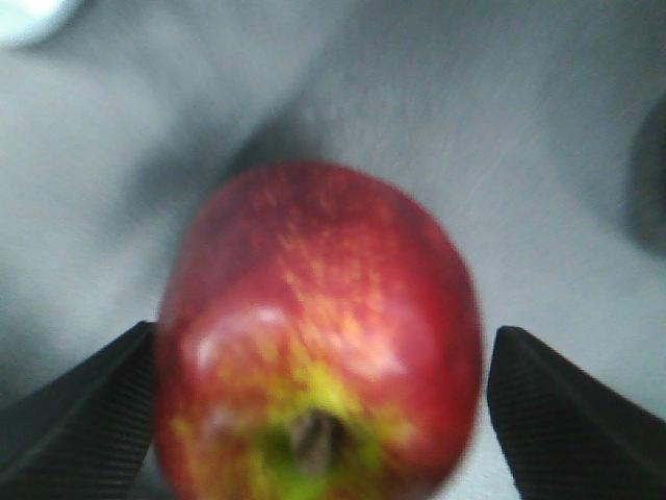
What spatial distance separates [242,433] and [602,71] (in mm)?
133

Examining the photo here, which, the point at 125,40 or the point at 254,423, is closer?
the point at 254,423

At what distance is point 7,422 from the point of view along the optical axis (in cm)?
7.9

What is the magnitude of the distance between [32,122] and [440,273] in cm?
12.0

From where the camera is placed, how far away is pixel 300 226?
10.1 centimetres

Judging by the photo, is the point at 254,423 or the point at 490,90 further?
the point at 490,90

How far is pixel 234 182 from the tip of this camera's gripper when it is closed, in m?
0.055

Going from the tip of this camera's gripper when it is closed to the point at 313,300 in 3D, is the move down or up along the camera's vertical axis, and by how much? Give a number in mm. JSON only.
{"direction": "up", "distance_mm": 18}

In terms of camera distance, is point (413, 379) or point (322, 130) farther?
point (322, 130)

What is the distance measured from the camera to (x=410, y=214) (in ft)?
0.368

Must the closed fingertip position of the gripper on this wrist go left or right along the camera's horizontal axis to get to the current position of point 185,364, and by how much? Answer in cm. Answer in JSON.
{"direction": "left", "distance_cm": 3.0}

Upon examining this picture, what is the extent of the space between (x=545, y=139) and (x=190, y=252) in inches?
4.08

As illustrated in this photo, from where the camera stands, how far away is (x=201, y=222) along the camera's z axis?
0.122 meters

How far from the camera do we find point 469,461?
215 millimetres

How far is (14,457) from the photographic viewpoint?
66 mm

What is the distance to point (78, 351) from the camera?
0.158m

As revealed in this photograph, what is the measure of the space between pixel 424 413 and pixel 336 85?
0.299 feet

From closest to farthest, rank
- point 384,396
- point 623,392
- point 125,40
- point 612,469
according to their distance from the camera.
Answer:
point 612,469
point 384,396
point 125,40
point 623,392

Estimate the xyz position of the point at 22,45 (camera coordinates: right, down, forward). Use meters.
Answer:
(-0.085, -0.051, 0.141)

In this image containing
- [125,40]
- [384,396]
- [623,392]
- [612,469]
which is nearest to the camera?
[612,469]

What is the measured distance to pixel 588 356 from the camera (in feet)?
0.526

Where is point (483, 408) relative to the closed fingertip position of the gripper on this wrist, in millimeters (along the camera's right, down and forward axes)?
(60, 40, 89)

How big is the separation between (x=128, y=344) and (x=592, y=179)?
0.131m

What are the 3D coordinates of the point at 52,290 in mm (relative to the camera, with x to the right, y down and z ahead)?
(-84, 17, 154)

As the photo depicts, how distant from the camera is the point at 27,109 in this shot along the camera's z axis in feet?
0.474

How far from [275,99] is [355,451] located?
95 mm

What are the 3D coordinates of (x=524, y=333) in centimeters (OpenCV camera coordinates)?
(4.2, 2.2, 11.5)
